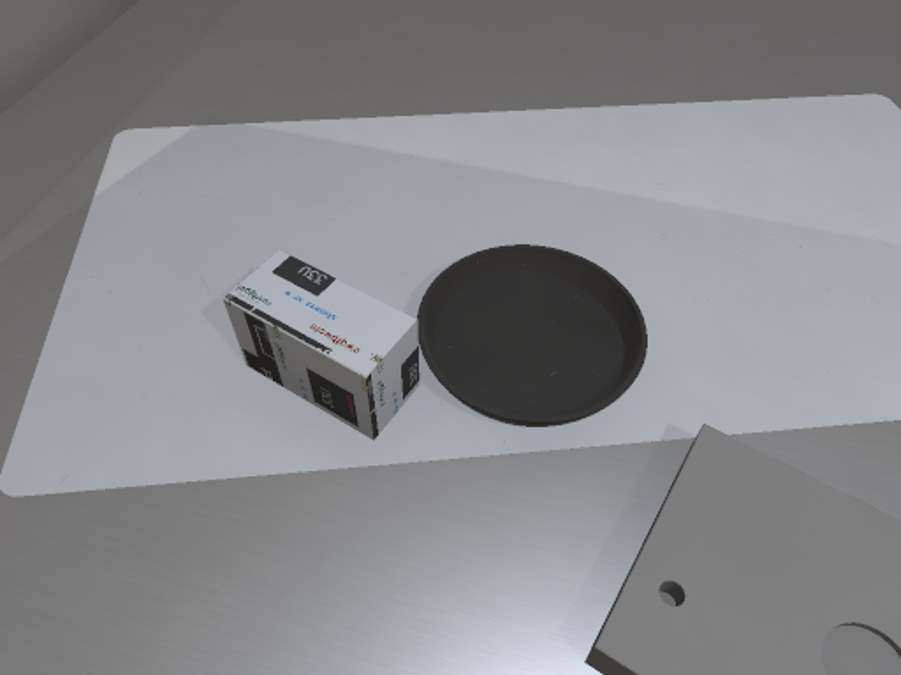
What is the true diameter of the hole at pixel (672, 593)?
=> 0.5 inches
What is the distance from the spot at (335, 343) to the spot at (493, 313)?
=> 5.1 inches
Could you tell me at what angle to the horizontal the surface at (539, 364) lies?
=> 0°
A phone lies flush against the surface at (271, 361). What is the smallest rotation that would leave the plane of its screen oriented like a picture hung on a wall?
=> 0°
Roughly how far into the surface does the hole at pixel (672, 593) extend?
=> 0.6 inches
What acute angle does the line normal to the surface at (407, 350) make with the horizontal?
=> 0°
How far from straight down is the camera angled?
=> 39°
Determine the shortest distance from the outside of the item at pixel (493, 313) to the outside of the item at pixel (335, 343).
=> 0.2 inches
